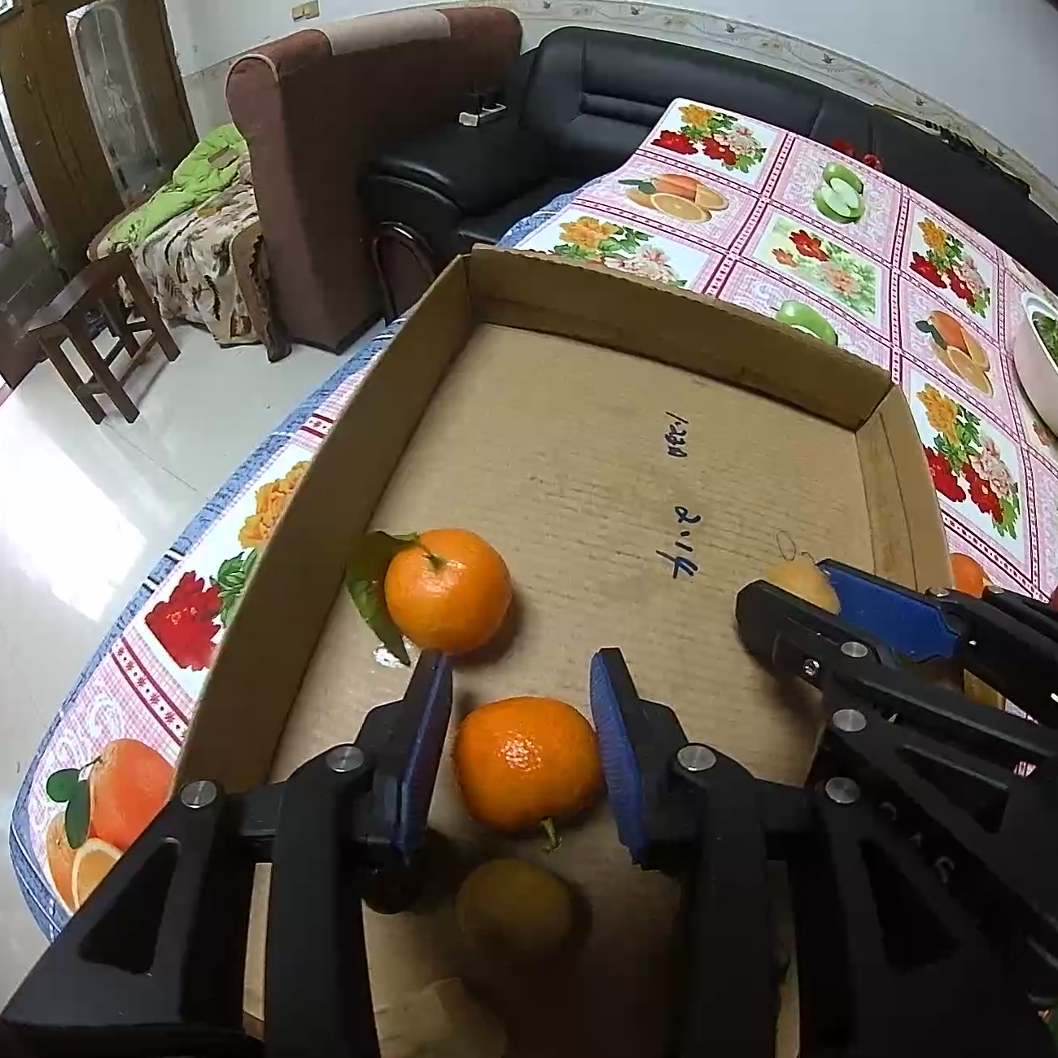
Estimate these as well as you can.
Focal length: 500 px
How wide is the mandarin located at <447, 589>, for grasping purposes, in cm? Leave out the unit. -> 3.2
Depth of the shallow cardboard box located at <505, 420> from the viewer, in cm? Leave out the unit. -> 19.0
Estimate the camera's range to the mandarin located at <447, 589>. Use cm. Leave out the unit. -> 12.4
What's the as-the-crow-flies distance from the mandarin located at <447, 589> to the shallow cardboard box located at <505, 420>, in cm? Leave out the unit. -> 8.8
